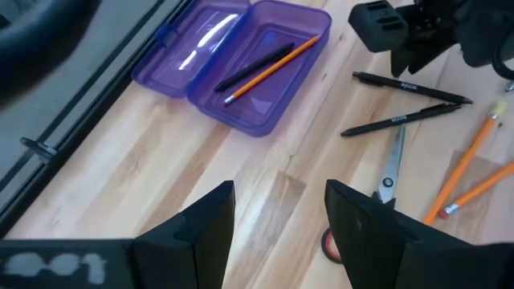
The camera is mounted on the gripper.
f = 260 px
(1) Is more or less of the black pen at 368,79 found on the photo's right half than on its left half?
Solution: more
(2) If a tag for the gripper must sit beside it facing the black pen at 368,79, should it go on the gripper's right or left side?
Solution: right
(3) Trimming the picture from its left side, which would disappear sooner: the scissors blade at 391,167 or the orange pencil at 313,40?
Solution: the orange pencil
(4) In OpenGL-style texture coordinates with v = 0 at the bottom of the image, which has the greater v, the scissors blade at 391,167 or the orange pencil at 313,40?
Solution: the orange pencil
